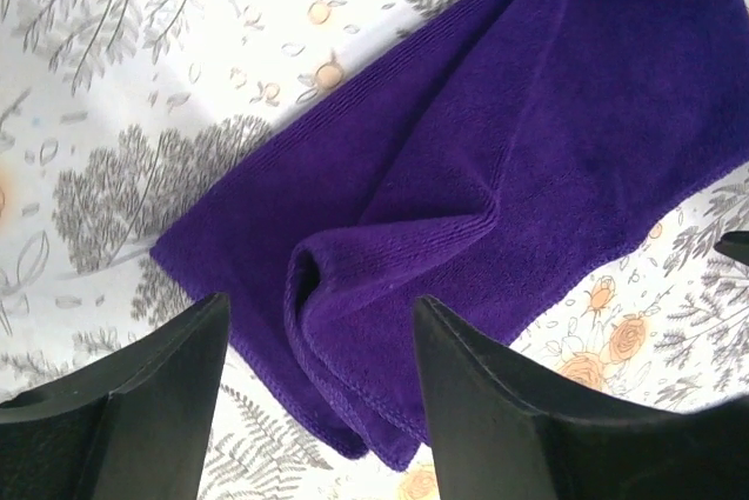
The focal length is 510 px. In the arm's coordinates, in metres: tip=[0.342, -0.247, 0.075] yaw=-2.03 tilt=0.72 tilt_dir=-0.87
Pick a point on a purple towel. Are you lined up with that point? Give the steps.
Purple towel: at (487, 167)
Where the gripper would land, going straight down: (300, 282)
Gap right in the image ≈ 0.079 m
Gap up in the image ≈ 0.035 m
Image right, in the arm's axes = (cos(yaw), sin(yaw)) = (cos(-2.03), sin(-2.03)) = (-0.443, -0.896)
Image up, in the arm's axes = (-sin(yaw), cos(yaw)) = (0.896, -0.443)
Move = gap right · image right + gap up · image up = 0.079 · (-0.443, -0.896) + 0.035 · (0.896, -0.443) = (-0.004, -0.086) m
New position = tip + move = (0.342, -0.247) + (-0.004, -0.086) = (0.338, -0.333) m
Distance to move = √((-0.004)² + (-0.086)²) = 0.086 m
Lined up (within 0.02 m)? 0.086 ≥ 0.02, so no
